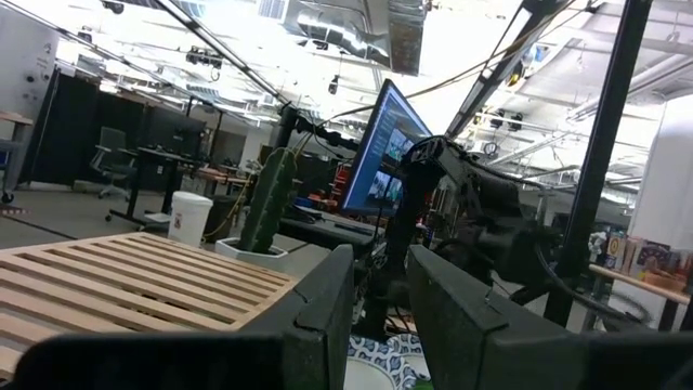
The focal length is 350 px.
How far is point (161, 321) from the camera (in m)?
0.27
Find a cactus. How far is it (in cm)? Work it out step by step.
Pixel: (273, 187)
Edge pixels: (252, 195), (285, 205)
Apparent size = √((285 − 252)² + (205 − 195)²) = 34 px
Physical size ≈ 7.0 cm
Depth = focal length × physical size ÷ apparent size = 350 × 7.0 ÷ 34 = 72.1 cm
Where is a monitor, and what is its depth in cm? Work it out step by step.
Pixel: (395, 130)
Edge pixels: (366, 213), (408, 104)
Apparent size = √((408 − 366)² + (213 − 104)²) = 117 px
Physical size ≈ 42.2 cm
Depth = focal length × physical size ÷ apparent size = 350 × 42.2 ÷ 117 = 126.2 cm
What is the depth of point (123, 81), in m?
5.28
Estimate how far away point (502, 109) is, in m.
4.91
